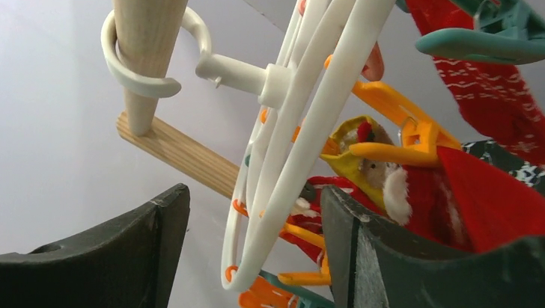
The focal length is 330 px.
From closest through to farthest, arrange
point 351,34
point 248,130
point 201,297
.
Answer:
point 351,34 → point 201,297 → point 248,130

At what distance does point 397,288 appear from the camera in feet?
0.203

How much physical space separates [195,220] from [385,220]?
0.518 m

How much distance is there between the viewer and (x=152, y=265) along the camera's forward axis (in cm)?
9.9

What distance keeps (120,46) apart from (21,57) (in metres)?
0.496

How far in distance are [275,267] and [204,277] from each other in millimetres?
136

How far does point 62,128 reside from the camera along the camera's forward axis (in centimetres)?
51.9

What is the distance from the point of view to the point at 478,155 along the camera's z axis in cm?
66.0

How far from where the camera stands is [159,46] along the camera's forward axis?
5.68 inches

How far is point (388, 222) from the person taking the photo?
9.6 cm

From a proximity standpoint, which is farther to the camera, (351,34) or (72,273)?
(351,34)

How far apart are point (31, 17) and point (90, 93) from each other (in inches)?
5.98

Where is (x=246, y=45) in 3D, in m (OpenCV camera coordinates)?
(-0.053, -0.223, 0.663)

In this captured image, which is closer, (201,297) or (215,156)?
(215,156)

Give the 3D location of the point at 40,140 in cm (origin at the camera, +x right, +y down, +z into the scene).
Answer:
(-36.7, -2.1, 50.6)

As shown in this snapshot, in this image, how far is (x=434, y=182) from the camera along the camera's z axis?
13.2 cm

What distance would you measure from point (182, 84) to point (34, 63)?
9.23 inches

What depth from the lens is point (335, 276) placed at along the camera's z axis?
114 millimetres

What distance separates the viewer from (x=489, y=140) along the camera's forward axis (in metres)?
0.660

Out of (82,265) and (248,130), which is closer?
(82,265)

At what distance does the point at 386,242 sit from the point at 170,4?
0.104m

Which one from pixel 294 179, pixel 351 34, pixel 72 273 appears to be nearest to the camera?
pixel 72 273

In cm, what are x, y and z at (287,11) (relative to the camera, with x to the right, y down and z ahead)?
(2.9, -28.8, 65.3)
